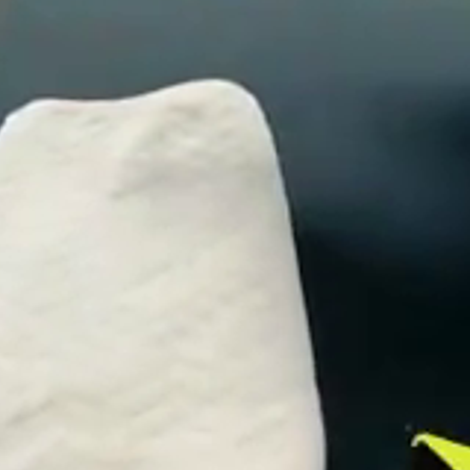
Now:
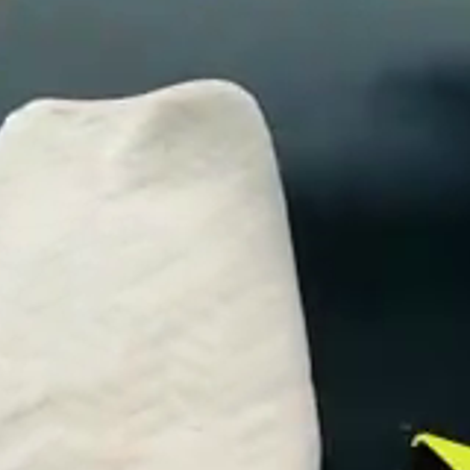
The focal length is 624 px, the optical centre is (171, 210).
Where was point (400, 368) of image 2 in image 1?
[402, 369]
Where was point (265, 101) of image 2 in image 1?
[266, 101]
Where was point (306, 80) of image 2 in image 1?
[306, 81]
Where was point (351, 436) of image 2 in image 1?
[354, 437]
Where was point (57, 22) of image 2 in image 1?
[56, 22]
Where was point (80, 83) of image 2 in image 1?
[80, 84]
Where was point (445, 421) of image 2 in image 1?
[445, 422]
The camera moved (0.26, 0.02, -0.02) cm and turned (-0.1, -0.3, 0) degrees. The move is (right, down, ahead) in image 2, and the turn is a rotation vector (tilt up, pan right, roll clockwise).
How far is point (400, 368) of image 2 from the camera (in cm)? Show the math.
Match in image 1: (402, 369)
Lens distortion: too large to triangulate
Depth ~ 30.7 cm
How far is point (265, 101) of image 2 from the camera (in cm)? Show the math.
Match in image 1: (266, 101)
Lens distortion: small
With the camera's turn undone = (266, 101) rotated by (0.1, 0.3, 0) degrees = (269, 100)
Parallax in x = 269 - 265 = 4 px, too small to triangulate
Depth ~ 51.8 cm
